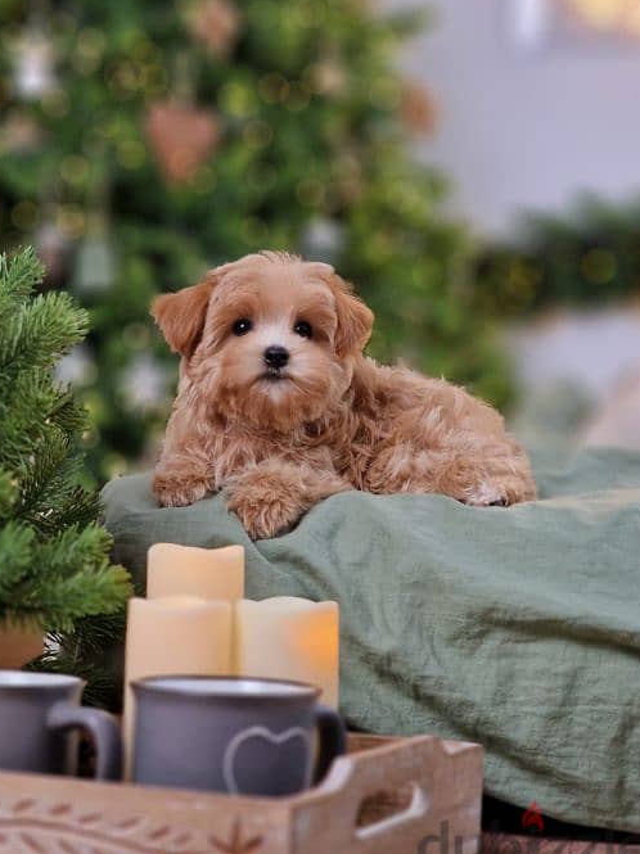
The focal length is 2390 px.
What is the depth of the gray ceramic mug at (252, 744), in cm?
129.3
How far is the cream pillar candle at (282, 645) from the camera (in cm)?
140.6
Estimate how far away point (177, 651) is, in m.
1.39
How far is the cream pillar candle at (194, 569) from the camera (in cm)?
145.9
